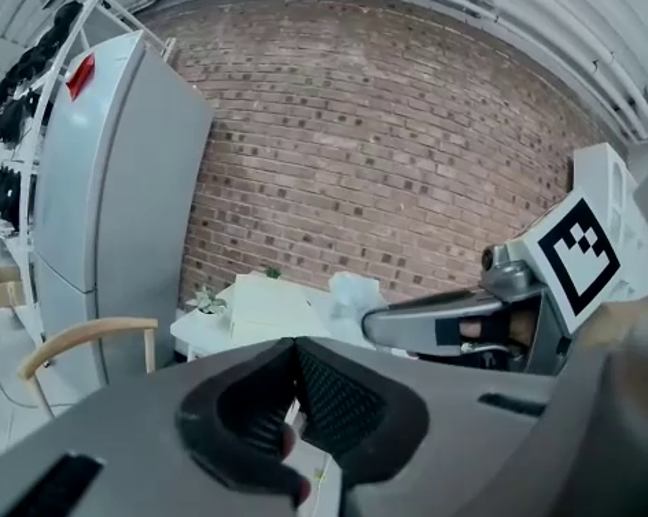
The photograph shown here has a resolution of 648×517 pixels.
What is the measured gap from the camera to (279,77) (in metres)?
0.821

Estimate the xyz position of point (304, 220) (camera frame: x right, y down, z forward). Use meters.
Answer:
(-0.092, -0.181, 0.957)

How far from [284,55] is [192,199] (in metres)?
0.951

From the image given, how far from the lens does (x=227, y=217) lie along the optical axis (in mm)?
961

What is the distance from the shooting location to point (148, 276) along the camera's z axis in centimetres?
70.9

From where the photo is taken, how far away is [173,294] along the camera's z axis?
3.047ft

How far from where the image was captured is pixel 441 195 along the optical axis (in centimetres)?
92.0

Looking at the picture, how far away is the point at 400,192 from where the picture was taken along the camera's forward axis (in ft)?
3.038

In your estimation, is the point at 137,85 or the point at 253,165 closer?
the point at 137,85

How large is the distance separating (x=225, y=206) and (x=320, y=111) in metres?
0.675

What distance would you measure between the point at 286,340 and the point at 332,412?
0.138 ft

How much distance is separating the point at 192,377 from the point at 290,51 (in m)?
1.367

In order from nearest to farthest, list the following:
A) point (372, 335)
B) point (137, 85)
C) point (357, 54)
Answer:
1. point (372, 335)
2. point (137, 85)
3. point (357, 54)

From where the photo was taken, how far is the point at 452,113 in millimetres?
840

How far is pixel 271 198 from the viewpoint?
3.085ft

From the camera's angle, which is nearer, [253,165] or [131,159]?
[131,159]

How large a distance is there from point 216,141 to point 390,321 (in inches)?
45.66

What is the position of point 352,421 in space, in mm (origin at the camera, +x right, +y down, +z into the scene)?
(13, 63, 71)

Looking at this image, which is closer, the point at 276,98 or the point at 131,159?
the point at 131,159

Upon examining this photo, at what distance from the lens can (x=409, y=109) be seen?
2.774ft

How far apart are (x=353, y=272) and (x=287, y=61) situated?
1.164 metres

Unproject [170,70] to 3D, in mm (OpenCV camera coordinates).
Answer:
(-530, -677, 437)

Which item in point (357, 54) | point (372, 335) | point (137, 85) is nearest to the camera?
point (372, 335)
